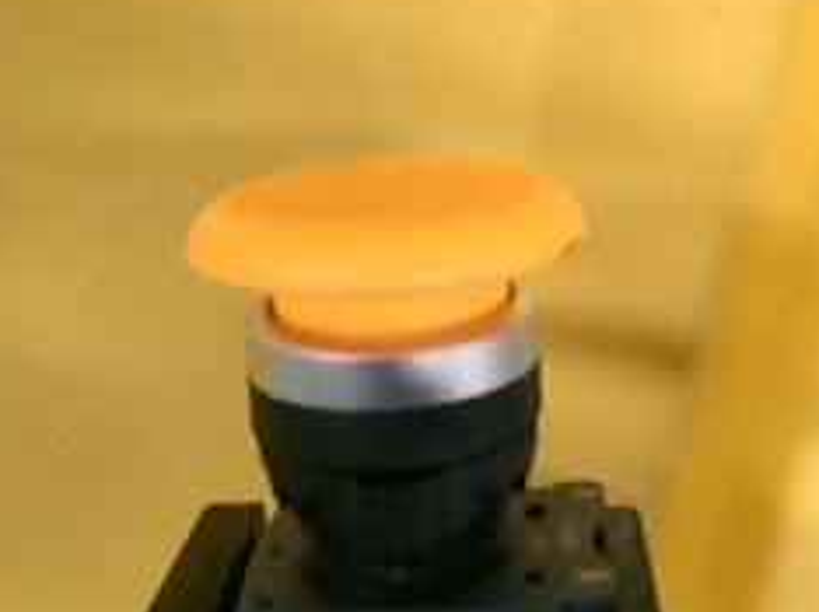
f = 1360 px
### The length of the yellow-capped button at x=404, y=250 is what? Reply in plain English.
The longest visible dimension of the yellow-capped button at x=404, y=250 is 3.6 centimeters.

